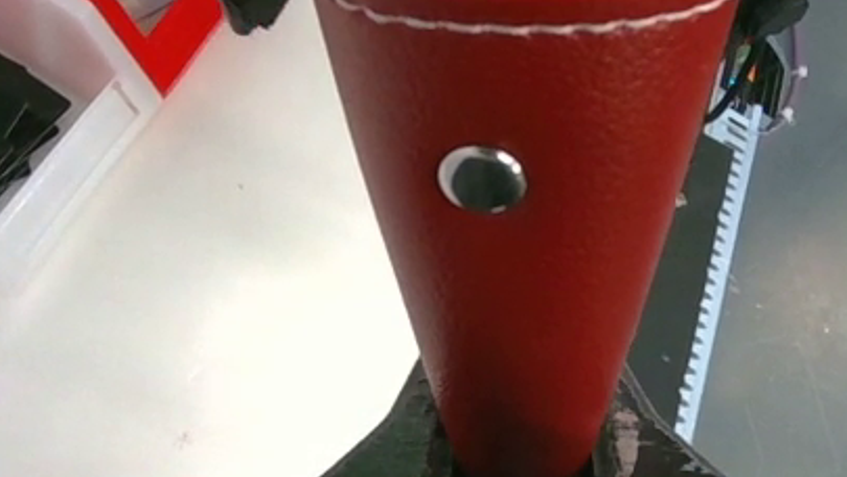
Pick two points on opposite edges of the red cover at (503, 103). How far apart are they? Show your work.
Real span ≈ 3.0 cm
Edge pixels: (356, 145), (725, 41)
Span in pixels = √((725 − 356)² + (145 − 41)²) = 383 px
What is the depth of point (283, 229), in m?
0.49
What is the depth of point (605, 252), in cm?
7.6
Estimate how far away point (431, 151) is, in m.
0.07
